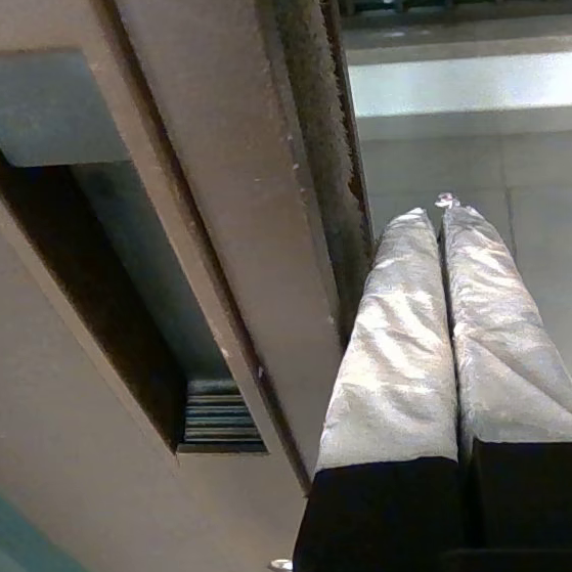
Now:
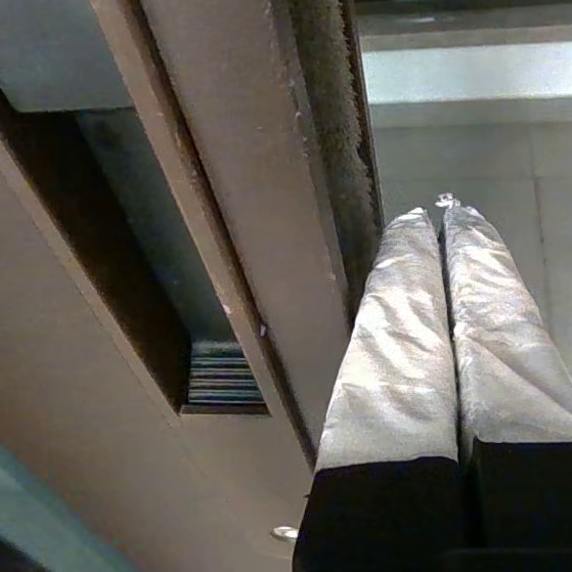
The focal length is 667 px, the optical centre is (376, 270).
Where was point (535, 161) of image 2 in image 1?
[507, 171]
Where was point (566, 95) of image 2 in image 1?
[536, 106]
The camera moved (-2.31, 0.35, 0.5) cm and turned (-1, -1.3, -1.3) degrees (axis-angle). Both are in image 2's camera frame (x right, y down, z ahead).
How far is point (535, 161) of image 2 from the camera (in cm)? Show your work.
In image 1: (507, 171)
Lens distortion: small
With the camera's turn undone = (507, 171) rotated by (1, 1.3, 1.3) degrees = (526, 162)
Parallax in x = 526 - 535 = -9 px, too small to triangulate
Depth ≈ 166.1 cm
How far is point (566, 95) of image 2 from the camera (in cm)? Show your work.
In image 1: (536, 106)
Lens distortion: small
With the camera's turn undone = (536, 106) rotated by (1, 1.3, 1.3) degrees = (557, 96)
Parallax in x = 557 - 566 = -9 px, too small to triangulate
Depth ≈ 179.5 cm
